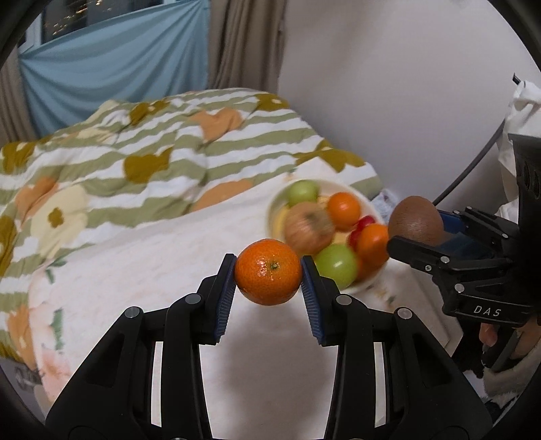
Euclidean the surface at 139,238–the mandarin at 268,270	26 centimetres
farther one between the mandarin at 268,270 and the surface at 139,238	the surface at 139,238
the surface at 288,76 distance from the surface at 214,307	132 centimetres
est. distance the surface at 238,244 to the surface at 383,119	76 centimetres
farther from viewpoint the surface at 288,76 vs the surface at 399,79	the surface at 288,76
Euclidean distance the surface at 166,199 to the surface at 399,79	86 centimetres
